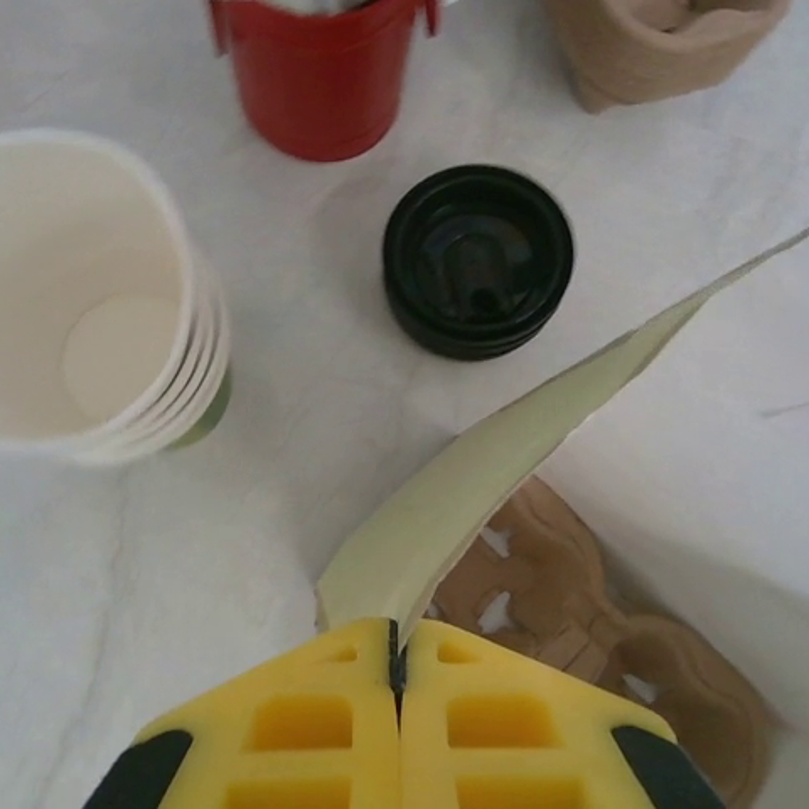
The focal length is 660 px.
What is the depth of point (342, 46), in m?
0.273
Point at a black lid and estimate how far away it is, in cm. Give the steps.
Position in the image: (479, 253)
Edge pixels: (477, 166), (477, 359)
Size in pixels = 359 − 166 = 193 px
Real size ≈ 9.3 cm
Distance from the camera = focal length × real size / size in pixels = 660 × 9.3 / 193 = 31.8 cm
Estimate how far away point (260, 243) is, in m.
0.358
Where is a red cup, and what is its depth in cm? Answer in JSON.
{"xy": [319, 76], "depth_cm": 29.2}
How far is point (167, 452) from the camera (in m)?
0.338
